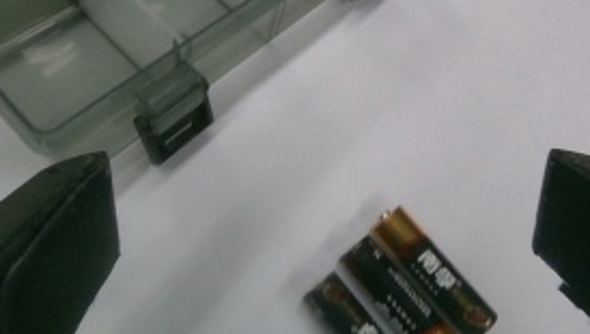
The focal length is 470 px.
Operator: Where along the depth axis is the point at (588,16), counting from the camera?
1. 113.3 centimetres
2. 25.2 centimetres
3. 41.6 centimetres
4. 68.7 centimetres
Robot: 2
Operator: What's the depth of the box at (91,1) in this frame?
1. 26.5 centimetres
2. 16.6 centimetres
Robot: 2
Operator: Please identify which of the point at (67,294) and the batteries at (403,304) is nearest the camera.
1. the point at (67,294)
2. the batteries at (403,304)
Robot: 1
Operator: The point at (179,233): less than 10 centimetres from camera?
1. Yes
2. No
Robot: 2
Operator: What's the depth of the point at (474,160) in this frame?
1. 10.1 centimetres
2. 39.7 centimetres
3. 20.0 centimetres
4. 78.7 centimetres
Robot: 3
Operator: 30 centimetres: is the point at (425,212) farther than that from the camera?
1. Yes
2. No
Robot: 2
